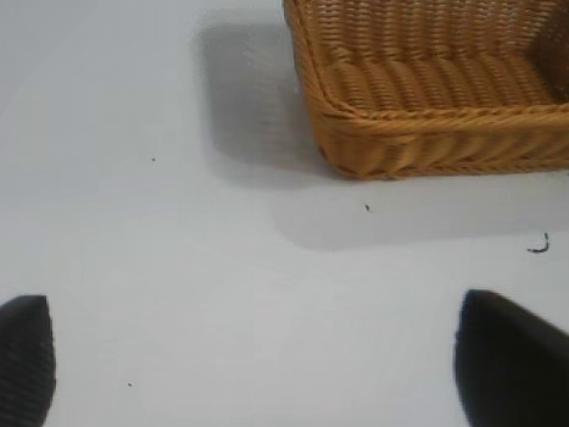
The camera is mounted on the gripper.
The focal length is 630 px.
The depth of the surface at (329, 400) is 373 mm.
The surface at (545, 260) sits 452 mm from the camera.
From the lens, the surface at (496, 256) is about 448 mm away.
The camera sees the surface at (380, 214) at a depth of 461 mm.
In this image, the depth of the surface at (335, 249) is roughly 438 mm.
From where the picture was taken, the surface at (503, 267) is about 444 mm away.
